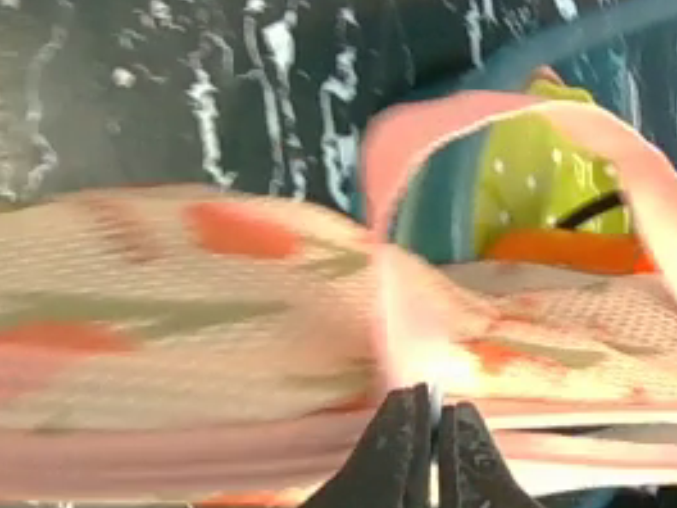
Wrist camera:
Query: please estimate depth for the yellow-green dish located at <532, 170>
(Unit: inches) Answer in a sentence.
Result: The z-distance from the camera to the yellow-green dish located at <532, 170> is 21.5 inches.
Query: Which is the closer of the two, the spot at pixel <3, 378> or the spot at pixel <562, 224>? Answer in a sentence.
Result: Depth-wise, of the spot at pixel <3, 378> and the spot at pixel <562, 224>, the nearer is the spot at pixel <3, 378>.
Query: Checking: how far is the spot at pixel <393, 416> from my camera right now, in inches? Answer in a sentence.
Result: Seen from the camera, the spot at pixel <393, 416> lies at a depth of 5.1 inches.
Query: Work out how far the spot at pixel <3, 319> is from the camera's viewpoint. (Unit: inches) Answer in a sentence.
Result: The range from the camera to the spot at pixel <3, 319> is 6.9 inches.
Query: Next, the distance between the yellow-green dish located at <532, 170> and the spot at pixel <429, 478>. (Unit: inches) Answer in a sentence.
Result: Measured point to point, the yellow-green dish located at <532, 170> and the spot at pixel <429, 478> are 17.8 inches apart.
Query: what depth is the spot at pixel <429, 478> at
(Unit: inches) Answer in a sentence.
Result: The camera is separated from the spot at pixel <429, 478> by 4.4 inches.
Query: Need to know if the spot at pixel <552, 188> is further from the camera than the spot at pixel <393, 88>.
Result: yes
